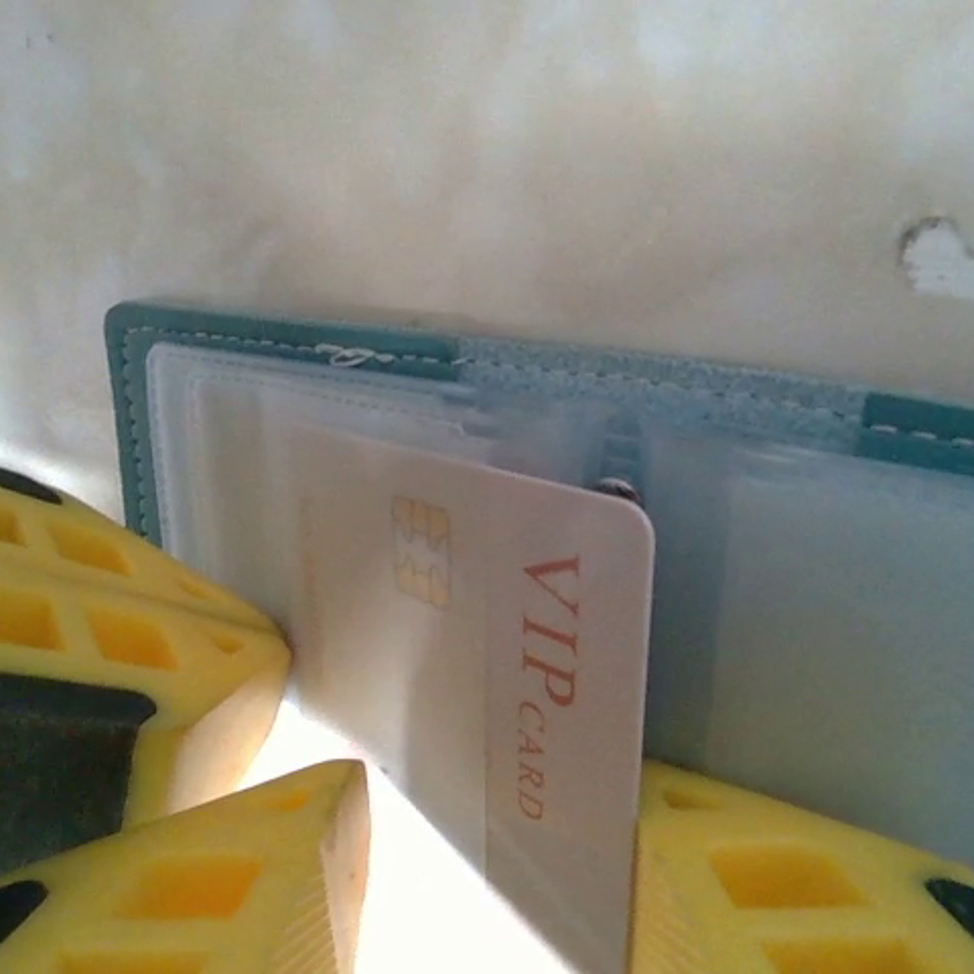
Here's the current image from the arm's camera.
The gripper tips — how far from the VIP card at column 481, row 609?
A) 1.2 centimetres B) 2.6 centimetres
B

